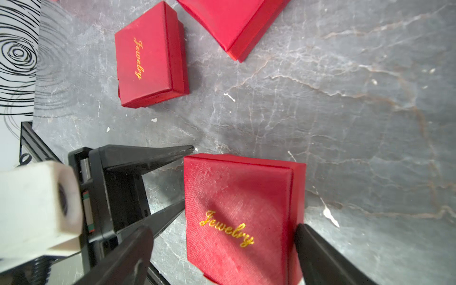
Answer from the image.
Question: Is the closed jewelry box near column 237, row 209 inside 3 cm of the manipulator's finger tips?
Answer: Yes.

